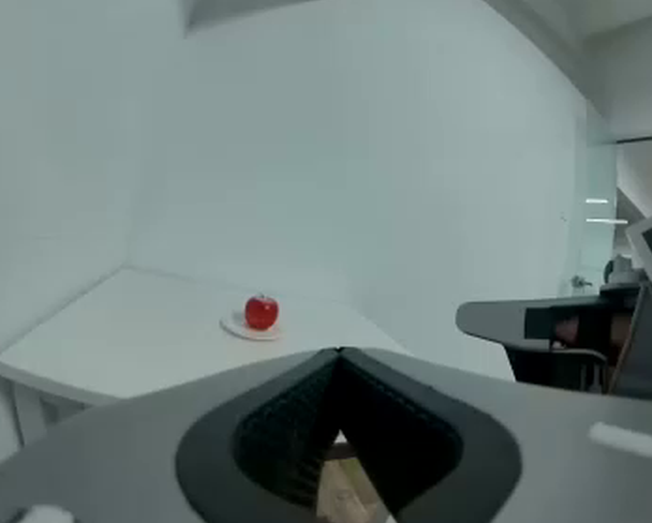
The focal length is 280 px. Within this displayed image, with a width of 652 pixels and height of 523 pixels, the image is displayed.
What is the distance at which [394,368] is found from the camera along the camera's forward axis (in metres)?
0.094

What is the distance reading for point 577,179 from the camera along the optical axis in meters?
1.533

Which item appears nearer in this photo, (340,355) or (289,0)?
(340,355)

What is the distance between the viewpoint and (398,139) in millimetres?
1027

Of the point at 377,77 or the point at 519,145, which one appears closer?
the point at 377,77

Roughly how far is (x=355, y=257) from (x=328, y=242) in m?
0.120

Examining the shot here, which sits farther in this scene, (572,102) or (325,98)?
(572,102)

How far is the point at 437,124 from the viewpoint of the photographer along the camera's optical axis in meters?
1.076

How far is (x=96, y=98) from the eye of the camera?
1.367ft

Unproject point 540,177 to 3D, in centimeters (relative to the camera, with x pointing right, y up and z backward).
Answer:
(128.1, 47.0, -136.7)

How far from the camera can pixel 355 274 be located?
106.5cm

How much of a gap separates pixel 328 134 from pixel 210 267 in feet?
2.004

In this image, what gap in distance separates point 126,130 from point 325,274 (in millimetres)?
762

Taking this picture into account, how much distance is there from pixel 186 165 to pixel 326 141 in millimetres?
482

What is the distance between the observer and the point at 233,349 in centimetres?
57.2

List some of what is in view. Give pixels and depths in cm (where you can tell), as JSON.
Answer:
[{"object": "dark chair", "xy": [572, 325]}, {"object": "apple", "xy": [259, 313], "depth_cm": 67.1}]

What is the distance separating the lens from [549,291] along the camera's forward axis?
61.55 inches

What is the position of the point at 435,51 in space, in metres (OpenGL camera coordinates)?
(0.498, 0.952, -1.016)
